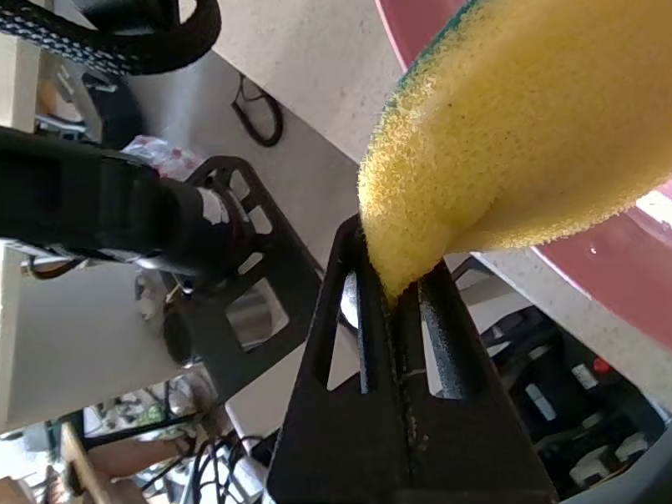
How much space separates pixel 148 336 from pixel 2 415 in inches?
20.03

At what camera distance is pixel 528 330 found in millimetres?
1011

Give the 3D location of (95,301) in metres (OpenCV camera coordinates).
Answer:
(-0.799, 0.165, 1.776)

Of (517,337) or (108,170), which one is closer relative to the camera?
(108,170)

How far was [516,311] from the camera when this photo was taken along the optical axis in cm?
100.1

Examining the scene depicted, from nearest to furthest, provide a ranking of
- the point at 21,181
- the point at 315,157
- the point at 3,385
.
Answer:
1. the point at 21,181
2. the point at 3,385
3. the point at 315,157

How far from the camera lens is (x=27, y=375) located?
1523 mm

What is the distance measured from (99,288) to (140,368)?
1.018ft

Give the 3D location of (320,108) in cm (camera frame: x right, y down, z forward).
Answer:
(-1.3, -11.7, 43.8)

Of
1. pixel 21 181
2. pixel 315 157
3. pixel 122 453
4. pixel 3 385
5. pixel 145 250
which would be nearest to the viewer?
pixel 21 181

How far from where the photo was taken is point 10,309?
48.18 inches

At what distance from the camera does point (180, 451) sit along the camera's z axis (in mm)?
2210

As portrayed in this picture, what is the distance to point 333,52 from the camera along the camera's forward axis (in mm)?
421

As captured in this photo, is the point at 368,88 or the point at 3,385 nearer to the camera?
the point at 368,88

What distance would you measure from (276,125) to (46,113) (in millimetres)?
1167

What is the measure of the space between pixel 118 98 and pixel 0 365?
1.272 metres

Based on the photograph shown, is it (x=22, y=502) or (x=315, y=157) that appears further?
(x=22, y=502)

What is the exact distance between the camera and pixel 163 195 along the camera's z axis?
45.0cm

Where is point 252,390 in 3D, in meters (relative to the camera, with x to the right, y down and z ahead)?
(-0.078, 0.129, 0.498)

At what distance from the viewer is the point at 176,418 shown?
221.0cm

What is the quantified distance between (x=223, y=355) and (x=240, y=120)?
1.421m

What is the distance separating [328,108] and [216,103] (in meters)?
1.576

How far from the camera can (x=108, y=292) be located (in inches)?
71.71
